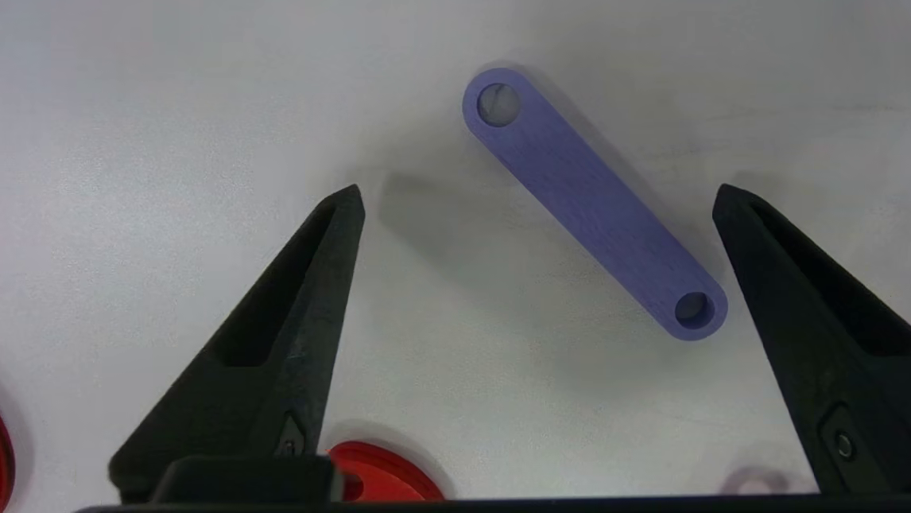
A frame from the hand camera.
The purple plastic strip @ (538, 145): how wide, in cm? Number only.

1.8

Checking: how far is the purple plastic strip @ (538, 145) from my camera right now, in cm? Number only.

12.4

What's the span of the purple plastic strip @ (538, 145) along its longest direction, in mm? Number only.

89

